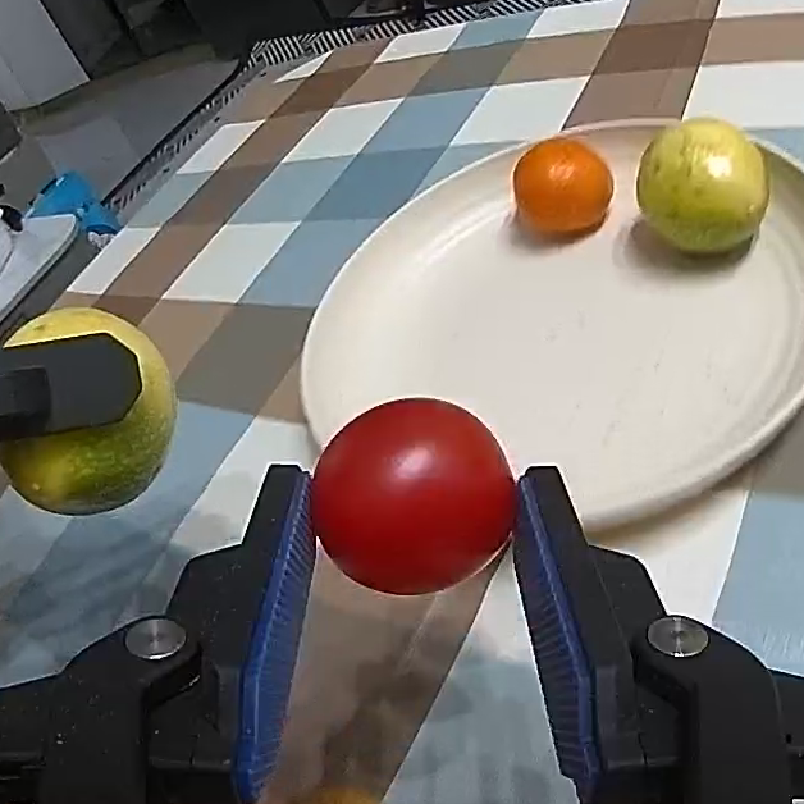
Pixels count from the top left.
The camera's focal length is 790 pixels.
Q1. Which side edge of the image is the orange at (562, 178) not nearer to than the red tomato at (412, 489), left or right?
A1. Left.

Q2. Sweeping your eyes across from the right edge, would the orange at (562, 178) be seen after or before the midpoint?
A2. Before.

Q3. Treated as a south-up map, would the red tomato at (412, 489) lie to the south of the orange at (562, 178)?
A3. No.

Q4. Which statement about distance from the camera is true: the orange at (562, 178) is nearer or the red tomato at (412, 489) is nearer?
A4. The red tomato is nearer.

